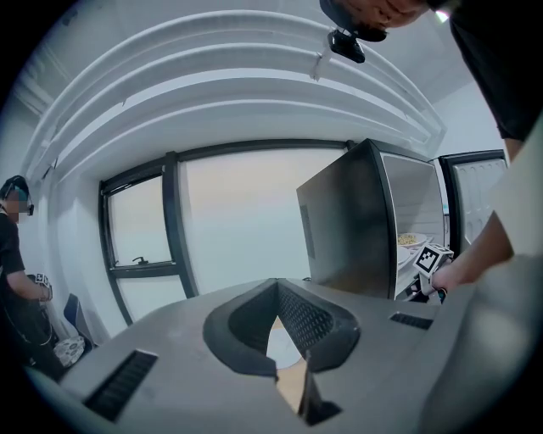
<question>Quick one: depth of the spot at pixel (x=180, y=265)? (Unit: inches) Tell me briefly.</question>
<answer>The spot at pixel (x=180, y=265) sits 30.2 inches from the camera.</answer>
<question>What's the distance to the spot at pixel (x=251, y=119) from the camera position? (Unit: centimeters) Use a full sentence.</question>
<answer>The distance between the lens and the spot at pixel (x=251, y=119) is 72.5 centimeters.</answer>
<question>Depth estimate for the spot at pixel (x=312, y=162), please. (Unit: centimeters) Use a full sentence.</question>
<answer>The camera sees the spot at pixel (x=312, y=162) at a depth of 106.2 centimeters.</answer>
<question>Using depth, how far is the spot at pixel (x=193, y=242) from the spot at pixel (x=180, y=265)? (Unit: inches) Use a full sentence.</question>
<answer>The spot at pixel (x=180, y=265) lies at a distance from the spot at pixel (x=193, y=242) of about 7.6 inches.</answer>
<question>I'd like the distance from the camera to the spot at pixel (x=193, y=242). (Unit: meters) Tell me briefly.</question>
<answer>The spot at pixel (x=193, y=242) sits 0.865 meters from the camera.</answer>
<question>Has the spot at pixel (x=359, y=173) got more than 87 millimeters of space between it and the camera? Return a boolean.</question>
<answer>True</answer>
